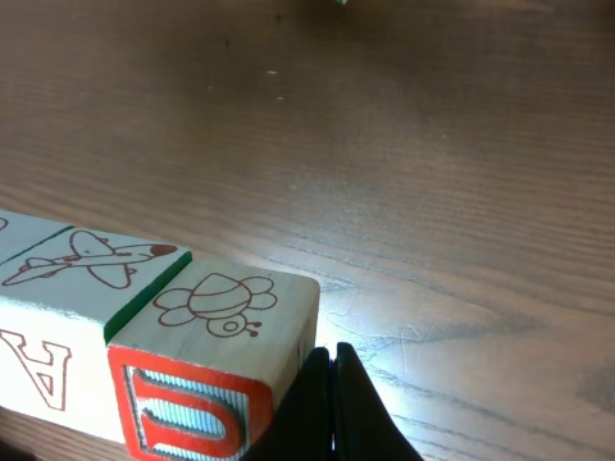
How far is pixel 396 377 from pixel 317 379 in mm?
208

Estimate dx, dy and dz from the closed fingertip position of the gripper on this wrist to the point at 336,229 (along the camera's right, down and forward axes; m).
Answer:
(0.016, -0.035, 0.173)

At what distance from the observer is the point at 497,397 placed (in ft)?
0.822

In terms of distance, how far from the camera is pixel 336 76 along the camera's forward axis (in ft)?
0.856

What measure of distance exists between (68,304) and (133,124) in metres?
0.245

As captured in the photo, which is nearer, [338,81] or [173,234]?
[338,81]

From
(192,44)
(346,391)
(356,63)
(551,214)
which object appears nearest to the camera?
(346,391)

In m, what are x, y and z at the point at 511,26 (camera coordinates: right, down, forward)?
(0.118, -0.118, 0.234)

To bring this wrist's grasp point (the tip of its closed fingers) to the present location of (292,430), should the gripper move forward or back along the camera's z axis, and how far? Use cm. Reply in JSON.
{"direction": "back", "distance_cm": 3.6}

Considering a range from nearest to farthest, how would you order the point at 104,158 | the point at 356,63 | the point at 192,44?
the point at 356,63 < the point at 192,44 < the point at 104,158

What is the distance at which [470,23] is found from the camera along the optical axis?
0.240 metres

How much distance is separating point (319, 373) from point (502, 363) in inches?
8.42

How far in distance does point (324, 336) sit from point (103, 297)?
204mm

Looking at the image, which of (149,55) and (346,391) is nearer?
(346,391)

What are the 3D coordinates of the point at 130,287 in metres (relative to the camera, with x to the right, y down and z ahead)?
(-0.037, 0.012, 0.089)

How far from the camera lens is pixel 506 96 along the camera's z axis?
0.237m

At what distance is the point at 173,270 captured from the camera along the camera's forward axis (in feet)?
0.326

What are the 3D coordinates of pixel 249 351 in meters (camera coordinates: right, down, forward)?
(-0.011, 0.022, 0.077)

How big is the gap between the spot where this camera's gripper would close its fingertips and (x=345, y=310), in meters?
0.177

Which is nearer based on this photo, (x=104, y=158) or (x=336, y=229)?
(x=336, y=229)

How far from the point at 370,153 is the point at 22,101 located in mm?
268

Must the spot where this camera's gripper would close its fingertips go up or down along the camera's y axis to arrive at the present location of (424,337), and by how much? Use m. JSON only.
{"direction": "down", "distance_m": 0.033}

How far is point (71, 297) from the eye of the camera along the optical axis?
8.5cm

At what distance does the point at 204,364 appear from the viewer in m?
0.074

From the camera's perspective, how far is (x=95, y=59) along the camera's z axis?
0.991ft

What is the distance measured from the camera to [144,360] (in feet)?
0.252
